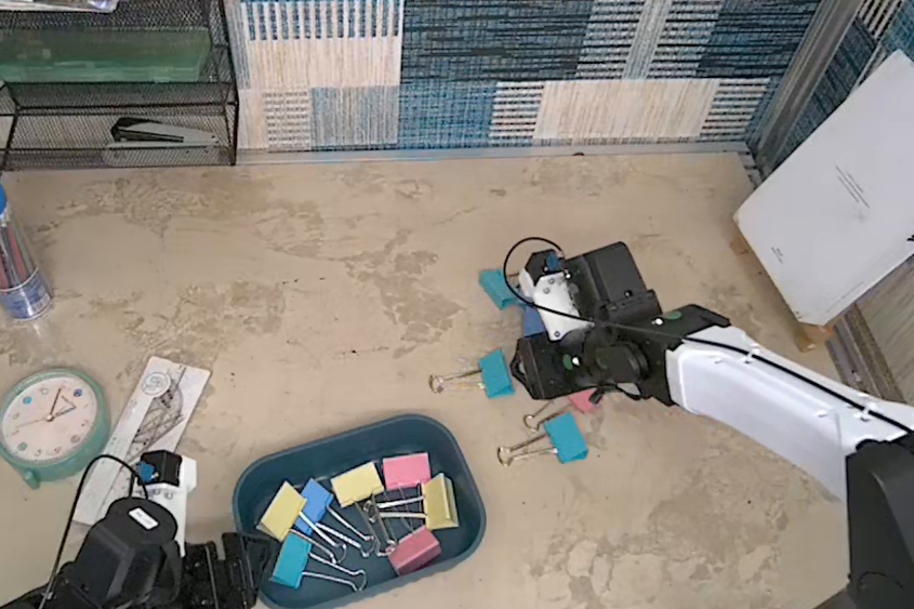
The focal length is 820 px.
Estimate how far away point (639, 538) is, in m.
0.88
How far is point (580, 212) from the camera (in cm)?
116.8
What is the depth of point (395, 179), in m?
1.20
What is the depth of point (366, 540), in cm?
86.2
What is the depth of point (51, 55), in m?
1.00
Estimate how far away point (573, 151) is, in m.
1.26
